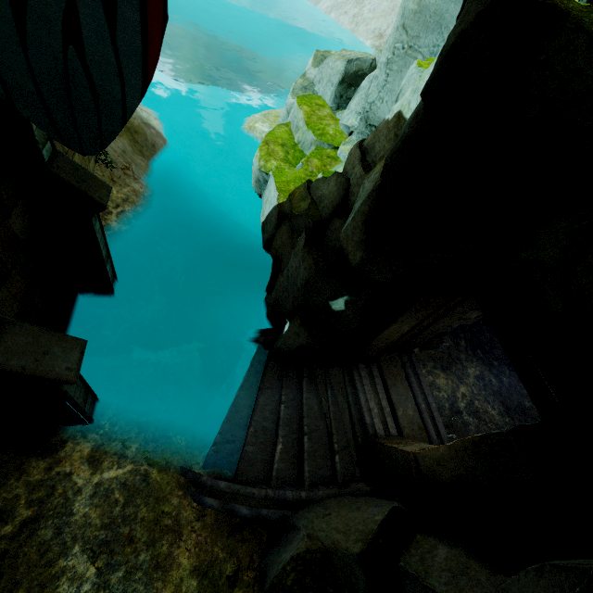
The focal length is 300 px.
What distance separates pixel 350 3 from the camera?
35125mm

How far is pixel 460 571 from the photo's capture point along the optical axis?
3.68 meters

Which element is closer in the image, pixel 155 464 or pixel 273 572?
pixel 273 572

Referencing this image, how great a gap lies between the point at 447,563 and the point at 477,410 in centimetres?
446

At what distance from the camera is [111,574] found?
488cm

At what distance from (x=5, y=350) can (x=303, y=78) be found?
13.6 metres

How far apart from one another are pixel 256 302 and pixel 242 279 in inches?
41.2

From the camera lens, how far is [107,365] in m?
7.51

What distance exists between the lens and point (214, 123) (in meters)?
15.3

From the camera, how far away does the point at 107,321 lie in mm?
8062

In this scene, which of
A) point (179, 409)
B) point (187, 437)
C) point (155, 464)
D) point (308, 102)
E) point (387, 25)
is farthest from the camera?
point (387, 25)

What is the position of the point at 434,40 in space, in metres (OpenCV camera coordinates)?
(3.67, -6.82, 7.90)

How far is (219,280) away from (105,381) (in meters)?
4.43

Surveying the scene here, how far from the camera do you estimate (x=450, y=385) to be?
25.1ft

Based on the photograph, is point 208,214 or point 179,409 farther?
point 208,214

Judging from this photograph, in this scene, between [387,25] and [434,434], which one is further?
[387,25]

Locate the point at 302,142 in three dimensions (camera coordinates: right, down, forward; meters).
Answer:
(0.22, -5.63, 10.81)

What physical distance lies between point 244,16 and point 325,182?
38.3m

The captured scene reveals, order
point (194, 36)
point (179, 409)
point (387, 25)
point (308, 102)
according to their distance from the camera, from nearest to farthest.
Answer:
point (179, 409) < point (308, 102) < point (194, 36) < point (387, 25)

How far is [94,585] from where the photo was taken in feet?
15.5

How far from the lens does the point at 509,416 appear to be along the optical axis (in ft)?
25.0

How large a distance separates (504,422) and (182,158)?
14911 mm

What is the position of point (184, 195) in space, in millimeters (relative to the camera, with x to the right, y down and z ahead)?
(-4442, -4037, 11797)
